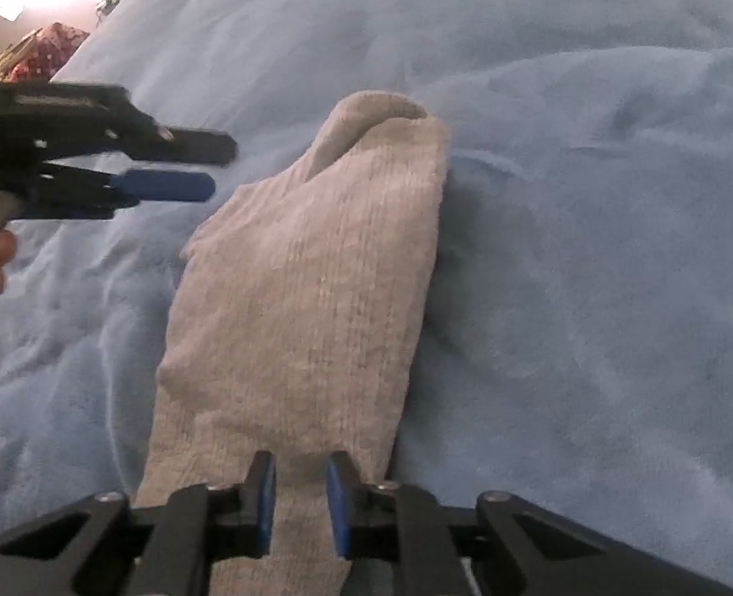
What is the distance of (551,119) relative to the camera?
226mm

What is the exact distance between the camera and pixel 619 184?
0.618ft

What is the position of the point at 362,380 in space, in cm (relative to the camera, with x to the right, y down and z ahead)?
(-0.1, 2.6, 15.8)

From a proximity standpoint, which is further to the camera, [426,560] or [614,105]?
[614,105]

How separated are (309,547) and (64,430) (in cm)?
18.1

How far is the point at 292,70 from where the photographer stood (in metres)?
0.364

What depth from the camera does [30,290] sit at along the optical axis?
0.360 metres

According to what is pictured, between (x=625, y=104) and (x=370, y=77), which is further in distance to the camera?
(x=370, y=77)

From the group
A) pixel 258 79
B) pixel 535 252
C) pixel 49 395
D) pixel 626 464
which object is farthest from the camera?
pixel 258 79

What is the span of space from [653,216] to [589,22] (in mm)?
160

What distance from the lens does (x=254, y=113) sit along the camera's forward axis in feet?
1.163

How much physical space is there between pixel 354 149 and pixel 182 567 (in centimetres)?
17.0

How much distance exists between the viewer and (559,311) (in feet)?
0.578

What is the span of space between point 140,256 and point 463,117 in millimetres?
218

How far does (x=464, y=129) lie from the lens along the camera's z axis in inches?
9.76

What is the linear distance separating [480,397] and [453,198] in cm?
9.5

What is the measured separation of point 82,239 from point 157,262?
134 mm

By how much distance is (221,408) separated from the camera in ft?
0.548

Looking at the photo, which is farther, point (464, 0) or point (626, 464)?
point (464, 0)

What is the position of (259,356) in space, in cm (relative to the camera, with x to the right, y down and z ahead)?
(-3.6, 2.0, 16.8)

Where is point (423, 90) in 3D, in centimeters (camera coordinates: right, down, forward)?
(3.6, -12.3, 28.3)

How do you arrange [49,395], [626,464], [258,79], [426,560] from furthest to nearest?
1. [258,79]
2. [49,395]
3. [626,464]
4. [426,560]

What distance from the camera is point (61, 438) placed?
0.239 m
